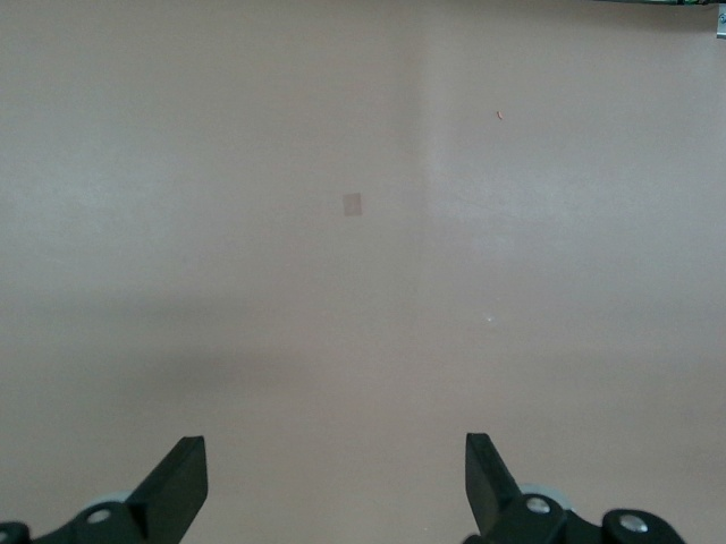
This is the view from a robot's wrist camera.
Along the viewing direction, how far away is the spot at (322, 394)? ~61.0 centimetres
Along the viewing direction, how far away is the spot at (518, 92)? ~58.5 centimetres
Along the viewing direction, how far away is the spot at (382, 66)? ~57.4 centimetres
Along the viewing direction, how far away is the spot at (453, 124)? ~58.5 centimetres
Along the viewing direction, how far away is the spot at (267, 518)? ~62.2 centimetres
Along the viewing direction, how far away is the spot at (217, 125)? ~57.2 centimetres
